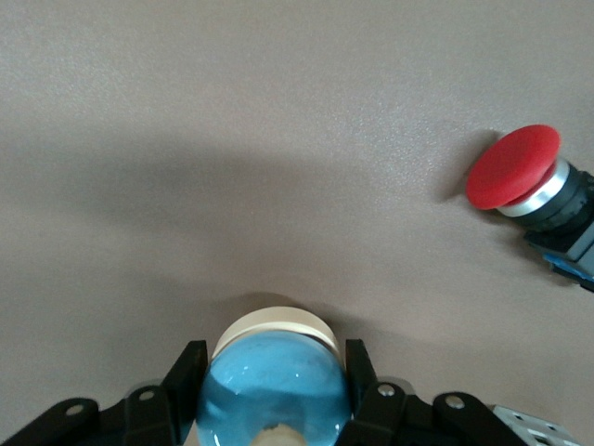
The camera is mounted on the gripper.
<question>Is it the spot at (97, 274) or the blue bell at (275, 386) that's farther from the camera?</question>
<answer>the spot at (97, 274)</answer>
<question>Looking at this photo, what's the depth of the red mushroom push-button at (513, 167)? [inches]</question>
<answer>5.2 in</answer>
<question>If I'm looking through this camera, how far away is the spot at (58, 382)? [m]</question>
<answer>0.177 m</answer>
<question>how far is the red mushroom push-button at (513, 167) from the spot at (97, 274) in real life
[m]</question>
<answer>0.183 m</answer>
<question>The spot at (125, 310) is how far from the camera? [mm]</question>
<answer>170 mm</answer>
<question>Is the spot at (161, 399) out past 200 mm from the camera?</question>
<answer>no</answer>
